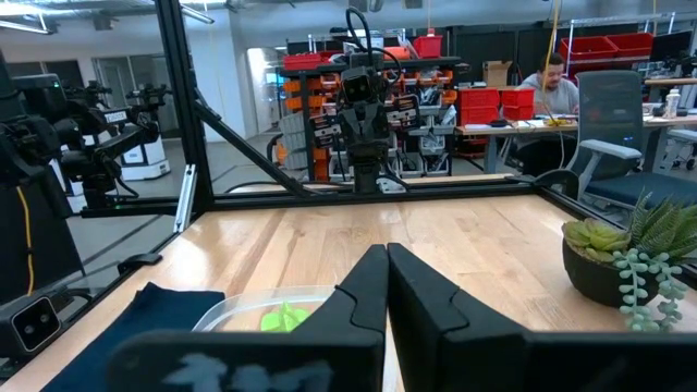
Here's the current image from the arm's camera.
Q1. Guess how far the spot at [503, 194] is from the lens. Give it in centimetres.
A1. approx. 74.5cm

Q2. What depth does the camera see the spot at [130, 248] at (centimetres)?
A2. approx. 248.4cm

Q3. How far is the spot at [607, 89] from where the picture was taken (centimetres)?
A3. approx. 192.2cm

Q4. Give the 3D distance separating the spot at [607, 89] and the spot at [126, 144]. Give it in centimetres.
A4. approx. 228.0cm

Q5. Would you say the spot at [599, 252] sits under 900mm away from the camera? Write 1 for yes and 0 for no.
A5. 1

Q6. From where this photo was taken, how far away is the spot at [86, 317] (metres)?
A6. approx. 0.415m

